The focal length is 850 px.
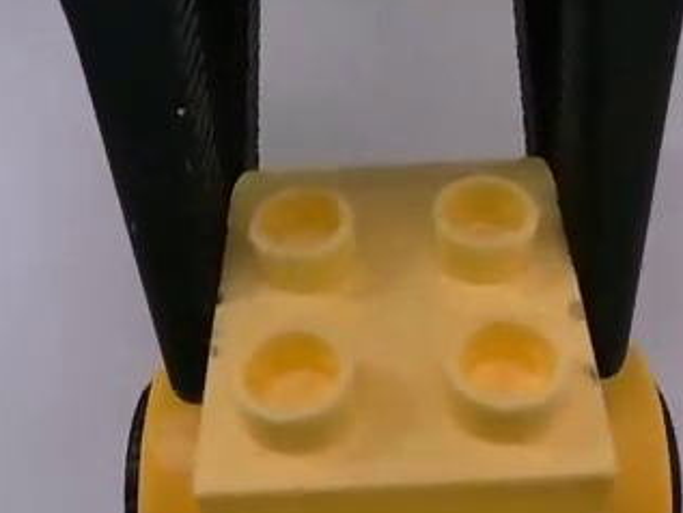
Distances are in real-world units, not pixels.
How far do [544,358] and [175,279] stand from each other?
0.033 meters

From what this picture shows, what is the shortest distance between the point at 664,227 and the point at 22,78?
0.144 meters

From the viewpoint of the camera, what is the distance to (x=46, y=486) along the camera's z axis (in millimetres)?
123

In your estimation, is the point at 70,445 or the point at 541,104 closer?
the point at 541,104

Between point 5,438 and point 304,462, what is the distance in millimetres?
80

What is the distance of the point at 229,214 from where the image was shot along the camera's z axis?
0.269ft

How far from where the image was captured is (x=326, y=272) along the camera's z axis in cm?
7.6

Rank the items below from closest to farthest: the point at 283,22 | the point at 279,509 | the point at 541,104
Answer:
1. the point at 279,509
2. the point at 541,104
3. the point at 283,22

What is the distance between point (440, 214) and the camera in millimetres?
77

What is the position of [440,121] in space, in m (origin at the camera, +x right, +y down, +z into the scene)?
(0.021, -0.028, 0.182)

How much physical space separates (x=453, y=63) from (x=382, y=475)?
0.149 m

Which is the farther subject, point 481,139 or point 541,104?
point 481,139

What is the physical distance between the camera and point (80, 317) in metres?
0.146

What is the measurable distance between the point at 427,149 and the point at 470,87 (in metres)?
0.025

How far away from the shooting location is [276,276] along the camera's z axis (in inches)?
3.00

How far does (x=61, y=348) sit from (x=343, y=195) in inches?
3.09

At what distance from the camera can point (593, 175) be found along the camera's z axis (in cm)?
7.3

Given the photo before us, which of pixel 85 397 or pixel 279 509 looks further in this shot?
pixel 85 397

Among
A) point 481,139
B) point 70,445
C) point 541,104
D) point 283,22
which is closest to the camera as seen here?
point 541,104

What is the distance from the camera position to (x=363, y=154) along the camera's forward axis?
0.575 ft

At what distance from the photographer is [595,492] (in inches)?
2.50

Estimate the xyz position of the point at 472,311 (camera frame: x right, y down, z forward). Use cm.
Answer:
(1.1, 0.5, 7.3)

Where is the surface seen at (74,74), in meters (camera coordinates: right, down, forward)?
(-0.060, -0.041, 0.202)
